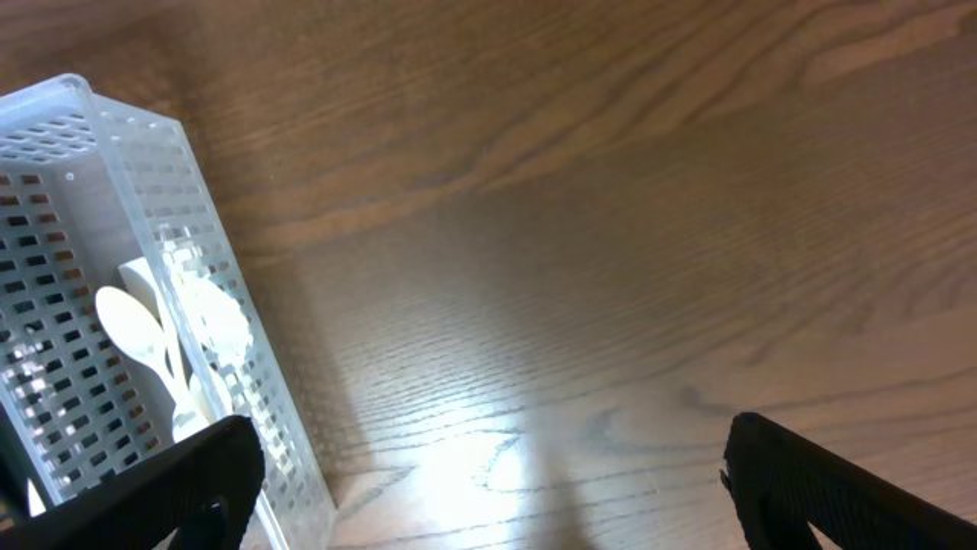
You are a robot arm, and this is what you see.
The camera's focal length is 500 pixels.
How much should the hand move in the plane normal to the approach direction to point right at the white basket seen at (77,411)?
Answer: Aligning the claw with the white basket seen at (77,411) in the end effector's frame takes 10.5 in left and 5.7 in down.
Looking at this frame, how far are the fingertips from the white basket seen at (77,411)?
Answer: The white basket seen at (77,411) is 13.8 in away.
